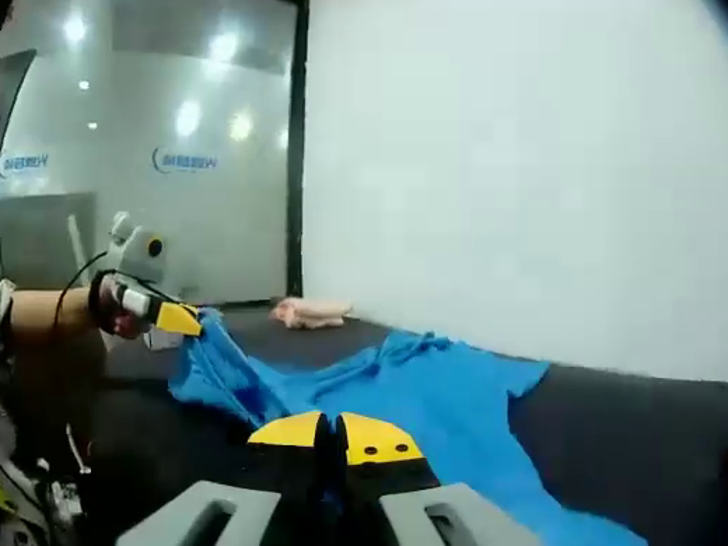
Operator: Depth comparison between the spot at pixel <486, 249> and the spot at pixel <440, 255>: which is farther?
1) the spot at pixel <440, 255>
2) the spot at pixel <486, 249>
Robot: 1
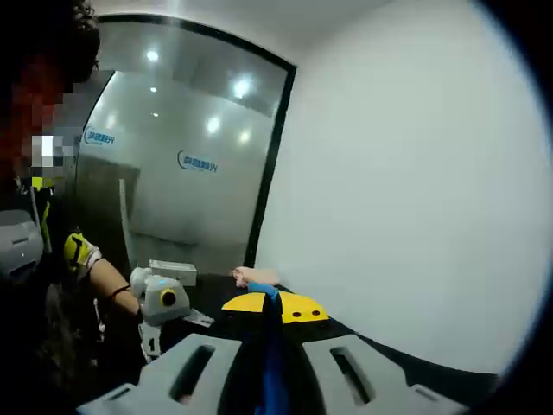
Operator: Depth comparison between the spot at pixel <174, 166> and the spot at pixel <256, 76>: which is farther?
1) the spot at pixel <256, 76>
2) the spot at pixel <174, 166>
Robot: 1
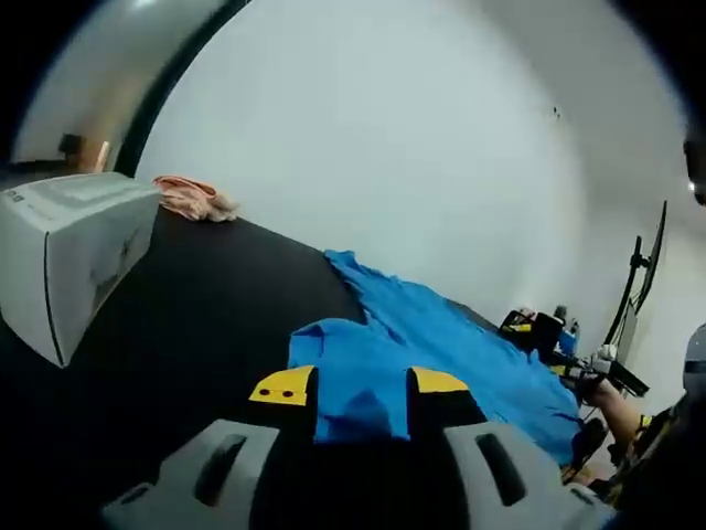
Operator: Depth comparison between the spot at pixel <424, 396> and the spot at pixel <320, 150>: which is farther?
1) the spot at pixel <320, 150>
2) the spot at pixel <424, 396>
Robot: 1
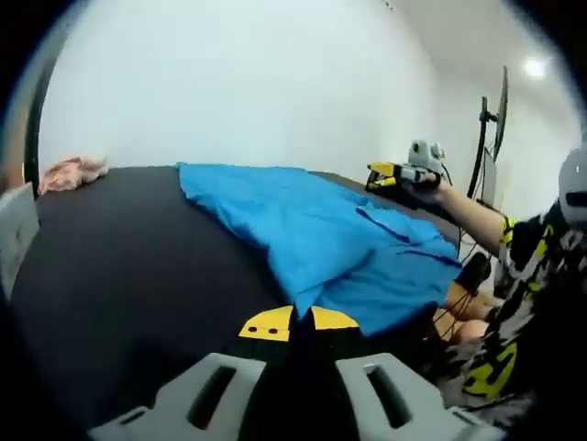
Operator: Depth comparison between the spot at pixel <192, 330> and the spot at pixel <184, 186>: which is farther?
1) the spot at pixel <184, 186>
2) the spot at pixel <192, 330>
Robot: 1
